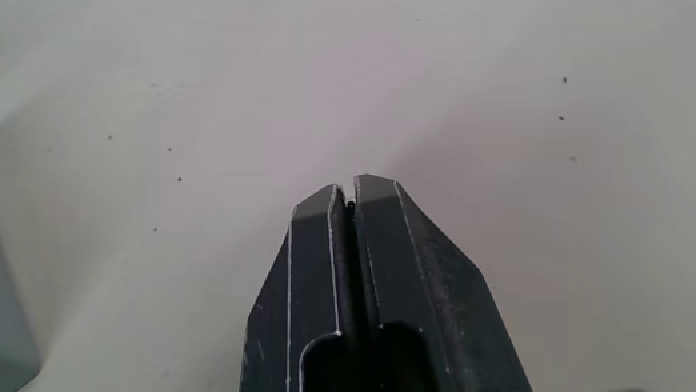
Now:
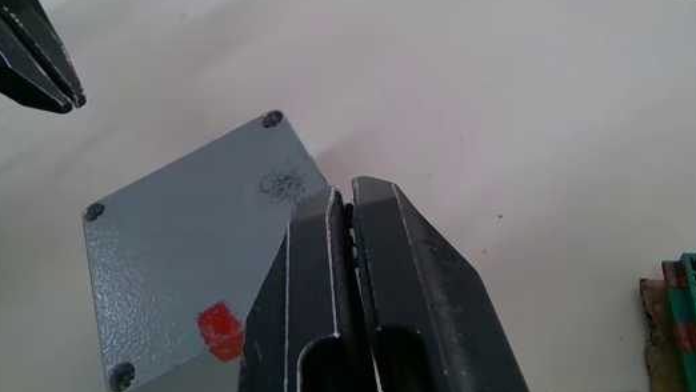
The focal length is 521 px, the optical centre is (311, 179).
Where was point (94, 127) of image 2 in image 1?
out of view
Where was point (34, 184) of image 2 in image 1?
out of view
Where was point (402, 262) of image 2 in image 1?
on the gripper
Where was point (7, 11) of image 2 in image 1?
out of view
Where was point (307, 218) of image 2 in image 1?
on the gripper
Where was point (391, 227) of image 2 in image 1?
on the gripper
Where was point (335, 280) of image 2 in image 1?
on the gripper
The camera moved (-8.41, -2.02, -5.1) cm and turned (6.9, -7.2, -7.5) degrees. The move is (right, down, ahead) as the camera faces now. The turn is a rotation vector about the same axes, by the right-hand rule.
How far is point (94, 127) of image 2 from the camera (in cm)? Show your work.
Same point in image 1: out of view, so can't triangulate
Estimated depth ≈ 26.3 cm
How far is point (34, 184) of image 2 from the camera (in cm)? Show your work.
Same point in image 1: out of view, so can't triangulate
Estimated depth ≈ 25.4 cm
